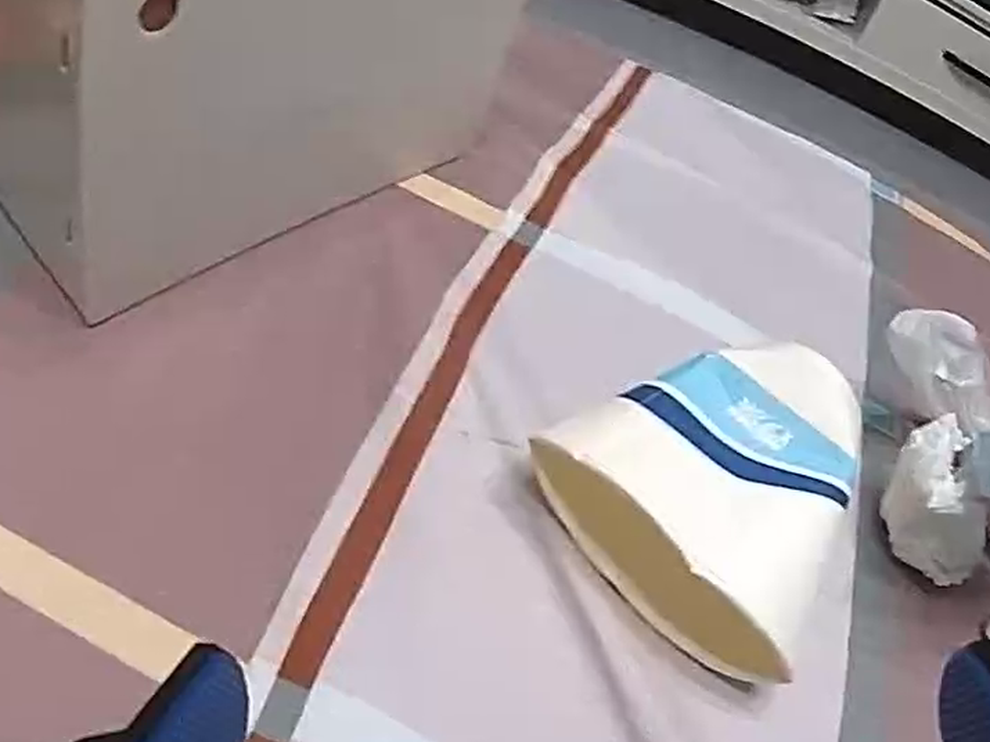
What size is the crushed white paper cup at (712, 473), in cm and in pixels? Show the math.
True size ≈ 8.8 cm
Opposite edges: (662, 372), (799, 646)
Size in pixels = √((799 - 662)² + (646 - 372)²) = 306 px
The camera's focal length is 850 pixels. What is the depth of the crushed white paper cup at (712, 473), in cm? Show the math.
Depth = focal length × true size / size in pixels = 850 × 8.8 / 306 = 24.4 cm
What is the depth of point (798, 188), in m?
0.44
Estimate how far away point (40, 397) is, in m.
0.20
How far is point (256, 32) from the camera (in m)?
0.20
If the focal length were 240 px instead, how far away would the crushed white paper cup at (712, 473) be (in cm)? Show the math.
Depth = focal length × true size / size in pixels = 240 × 8.8 / 306 = 6.9 cm
